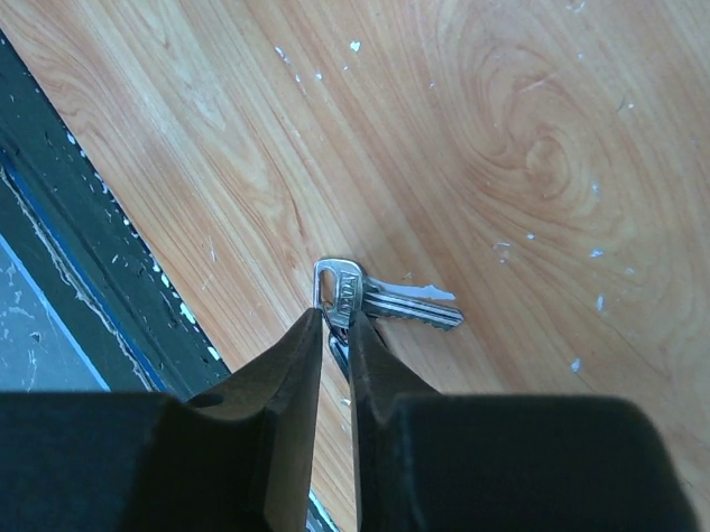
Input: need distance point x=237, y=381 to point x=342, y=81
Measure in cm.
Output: about 8.8 centimetres
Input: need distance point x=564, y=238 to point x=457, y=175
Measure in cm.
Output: about 3.3 centimetres
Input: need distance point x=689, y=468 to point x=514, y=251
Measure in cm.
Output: about 7.7 centimetres
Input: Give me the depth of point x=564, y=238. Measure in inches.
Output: about 4.4 inches
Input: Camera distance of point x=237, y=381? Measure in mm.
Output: about 86 millimetres
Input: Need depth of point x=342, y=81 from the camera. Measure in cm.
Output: about 12.5 centimetres
